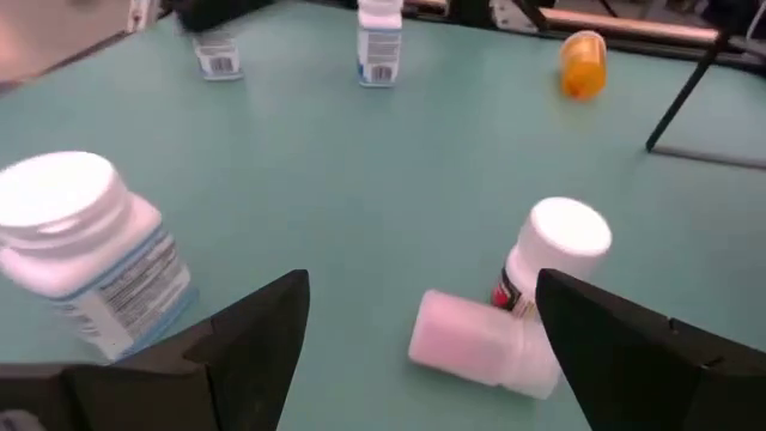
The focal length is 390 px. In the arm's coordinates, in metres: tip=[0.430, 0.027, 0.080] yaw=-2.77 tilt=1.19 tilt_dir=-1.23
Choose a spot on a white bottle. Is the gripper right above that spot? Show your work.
White bottle: pixel (89, 253)
Going straight down, the gripper lands at: (395, 412)
Error right in the picture ≈ -0.116 m
Error up in the picture ≈ 0.025 m
Picture right, in the arm's axes = (cos(yaw), sin(yaw)) = (cos(-2.77), sin(-2.77)) = (-0.932, -0.363)
Picture up, in the arm's axes = (-sin(yaw), cos(yaw)) = (0.363, -0.932)
Move = error right × picture right + error up × picture up = -0.116 × (-0.932, -0.363) + 0.025 × (0.363, -0.932) = (0.117, 0.019) m
Target = tip + move = (0.430, 0.027) + (0.117, 0.019) = (0.547, 0.046) m
Distance to move = √(0.117² + 0.019²) = 0.119 m
Lined up (within 0.02 m)? 0.119 ≥ 0.02, so no
